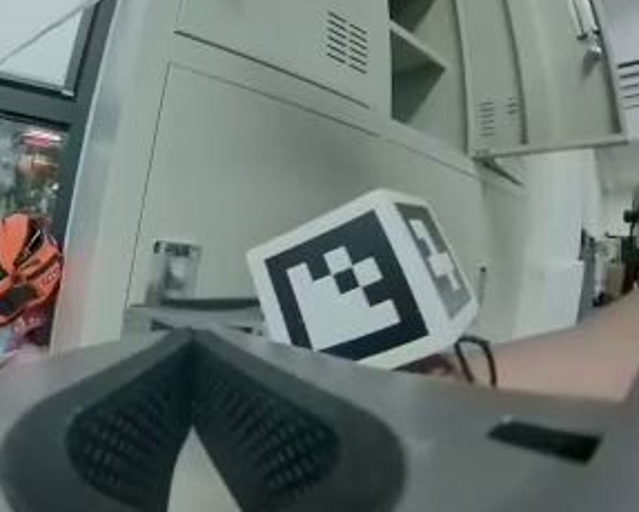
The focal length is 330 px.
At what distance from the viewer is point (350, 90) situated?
0.369 metres

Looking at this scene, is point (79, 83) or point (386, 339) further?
point (79, 83)

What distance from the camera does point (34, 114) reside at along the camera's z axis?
0.610 m

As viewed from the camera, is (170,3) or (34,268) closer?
(170,3)

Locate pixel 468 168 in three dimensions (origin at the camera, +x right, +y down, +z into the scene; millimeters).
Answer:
(259, -136, 584)

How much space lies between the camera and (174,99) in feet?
0.762

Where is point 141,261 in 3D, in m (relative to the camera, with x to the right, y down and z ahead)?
(-0.133, 0.010, 0.238)

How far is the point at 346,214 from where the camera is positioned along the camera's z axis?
0.477 feet

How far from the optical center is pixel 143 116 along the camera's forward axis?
0.217m

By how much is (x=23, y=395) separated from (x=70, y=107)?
3.107 feet

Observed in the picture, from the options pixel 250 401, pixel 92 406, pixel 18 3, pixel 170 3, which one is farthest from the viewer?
pixel 18 3

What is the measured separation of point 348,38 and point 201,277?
0.318 meters

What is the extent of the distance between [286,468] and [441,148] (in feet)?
1.703

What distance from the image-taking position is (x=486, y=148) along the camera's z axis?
58.8 cm

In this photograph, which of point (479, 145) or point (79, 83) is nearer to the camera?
point (479, 145)

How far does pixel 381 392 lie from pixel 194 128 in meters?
0.241

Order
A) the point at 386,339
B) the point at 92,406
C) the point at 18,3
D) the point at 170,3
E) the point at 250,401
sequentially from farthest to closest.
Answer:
the point at 18,3
the point at 170,3
the point at 386,339
the point at 250,401
the point at 92,406

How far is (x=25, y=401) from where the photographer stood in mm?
55

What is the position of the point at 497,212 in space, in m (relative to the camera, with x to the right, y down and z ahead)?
(0.353, -0.070, 0.686)

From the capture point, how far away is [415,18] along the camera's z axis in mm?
663

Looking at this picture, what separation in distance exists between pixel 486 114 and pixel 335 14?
1.209 ft

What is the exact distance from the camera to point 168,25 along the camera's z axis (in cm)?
21.5

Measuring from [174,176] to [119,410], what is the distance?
211 millimetres
